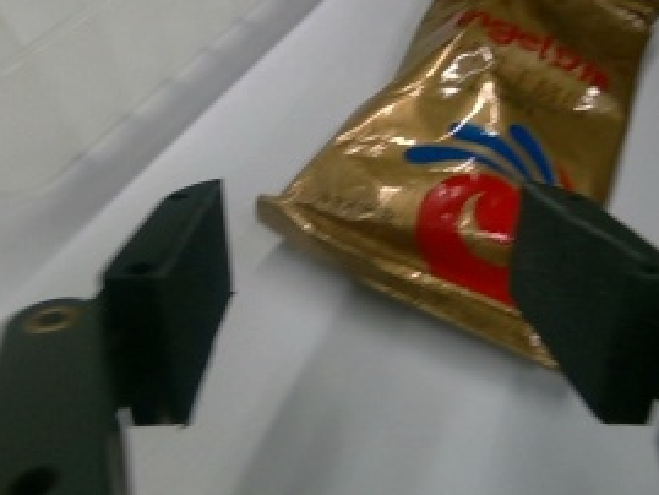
Operator: camera to the surface at (153, 55) distance pls
Robot: 197 mm
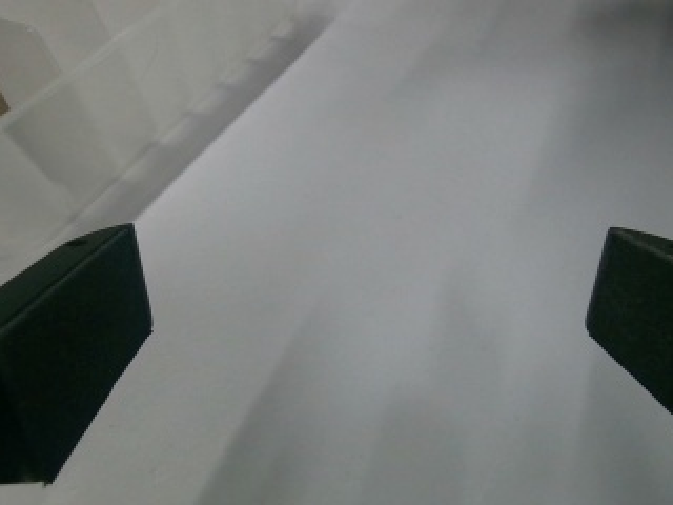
Operator: camera to the surface at (303, 430) distance pls
Robot: 127 mm
